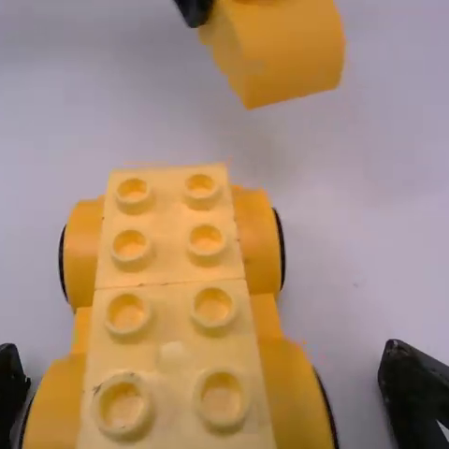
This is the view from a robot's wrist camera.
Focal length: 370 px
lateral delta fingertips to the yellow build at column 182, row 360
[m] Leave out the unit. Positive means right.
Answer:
-0.004
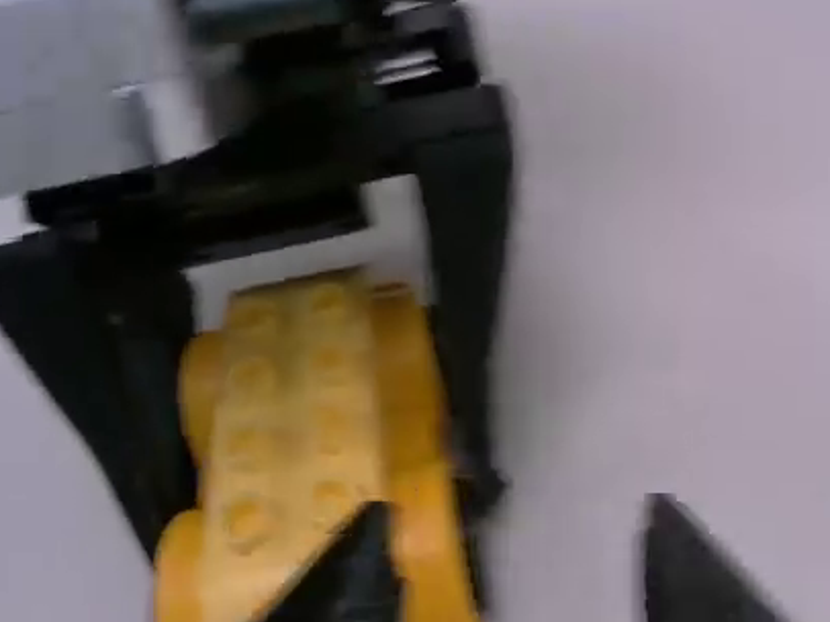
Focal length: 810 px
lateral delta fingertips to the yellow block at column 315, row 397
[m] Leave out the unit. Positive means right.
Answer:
-0.042
